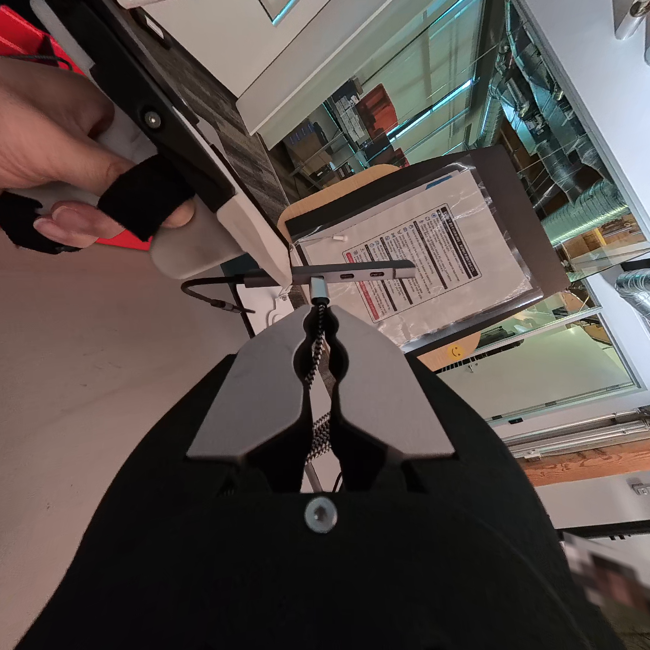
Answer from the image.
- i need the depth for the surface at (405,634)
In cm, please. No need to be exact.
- 4 cm
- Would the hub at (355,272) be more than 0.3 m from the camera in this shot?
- no
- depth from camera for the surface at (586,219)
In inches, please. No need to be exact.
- 130 in
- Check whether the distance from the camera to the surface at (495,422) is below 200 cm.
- no
